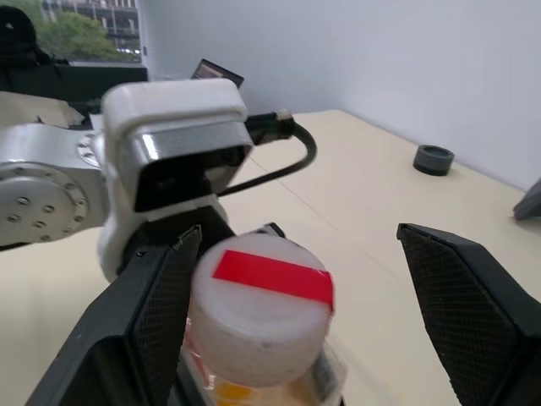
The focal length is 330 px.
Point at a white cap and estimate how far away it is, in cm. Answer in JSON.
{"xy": [258, 337], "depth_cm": 8.6}
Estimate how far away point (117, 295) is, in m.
0.07
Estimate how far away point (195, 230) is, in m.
0.10
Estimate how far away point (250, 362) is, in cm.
8.8
